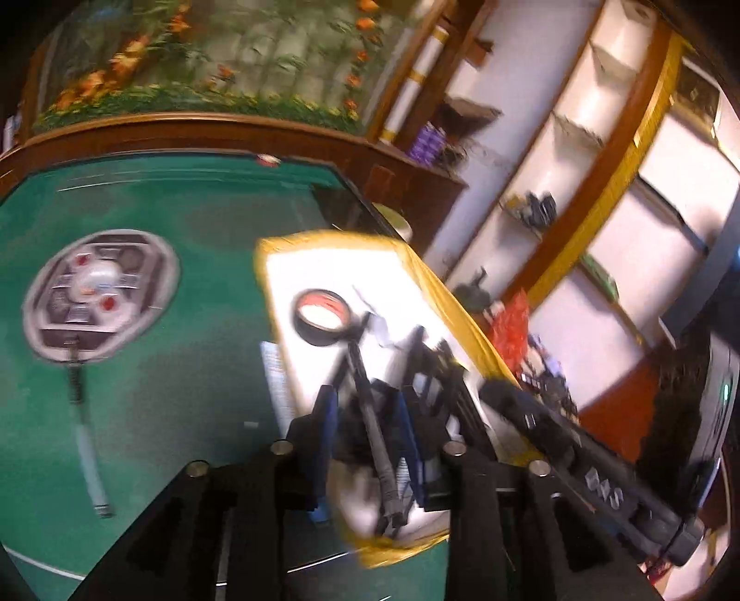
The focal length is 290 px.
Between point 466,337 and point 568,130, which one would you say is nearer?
point 466,337

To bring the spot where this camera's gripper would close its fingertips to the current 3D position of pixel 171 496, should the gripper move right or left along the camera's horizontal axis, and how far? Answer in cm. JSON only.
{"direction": "left", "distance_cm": 5.1}

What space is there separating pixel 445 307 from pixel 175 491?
0.297 metres

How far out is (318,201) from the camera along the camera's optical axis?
0.458 metres

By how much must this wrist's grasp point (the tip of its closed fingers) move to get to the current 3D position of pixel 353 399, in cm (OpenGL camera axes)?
(-0.9, -2.5, -7.5)

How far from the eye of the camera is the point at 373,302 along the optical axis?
0.299 meters

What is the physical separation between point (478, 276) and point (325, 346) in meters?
1.301

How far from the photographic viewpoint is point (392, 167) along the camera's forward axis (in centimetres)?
127.1

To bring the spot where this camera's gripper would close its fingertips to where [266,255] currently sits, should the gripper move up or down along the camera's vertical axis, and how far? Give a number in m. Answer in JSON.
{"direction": "up", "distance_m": 0.099}

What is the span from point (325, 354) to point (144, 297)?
0.602 ft

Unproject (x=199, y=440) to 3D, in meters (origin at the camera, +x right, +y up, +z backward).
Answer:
(-0.113, -0.082, -0.157)

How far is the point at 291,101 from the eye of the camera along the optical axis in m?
0.975

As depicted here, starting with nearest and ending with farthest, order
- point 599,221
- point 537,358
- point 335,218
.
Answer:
point 335,218 < point 599,221 < point 537,358

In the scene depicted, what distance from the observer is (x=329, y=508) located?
158 mm

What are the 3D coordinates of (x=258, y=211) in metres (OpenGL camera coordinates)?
(-0.157, 0.157, -0.373)

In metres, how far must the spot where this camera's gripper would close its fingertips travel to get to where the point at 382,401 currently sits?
0.073

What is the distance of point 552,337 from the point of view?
3.507ft

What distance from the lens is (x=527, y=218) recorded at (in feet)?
3.280

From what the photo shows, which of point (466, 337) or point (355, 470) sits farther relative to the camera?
point (466, 337)

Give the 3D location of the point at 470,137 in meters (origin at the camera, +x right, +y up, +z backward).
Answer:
(0.623, 1.081, -1.351)

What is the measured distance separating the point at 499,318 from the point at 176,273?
39.21 inches

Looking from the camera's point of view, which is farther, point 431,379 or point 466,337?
point 466,337

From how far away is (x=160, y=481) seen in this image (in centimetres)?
12.4

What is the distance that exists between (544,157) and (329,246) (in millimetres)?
1173

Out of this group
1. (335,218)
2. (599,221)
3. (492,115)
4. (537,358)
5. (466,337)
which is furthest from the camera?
(492,115)

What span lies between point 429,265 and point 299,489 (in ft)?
5.865

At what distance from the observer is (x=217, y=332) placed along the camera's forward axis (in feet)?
0.723
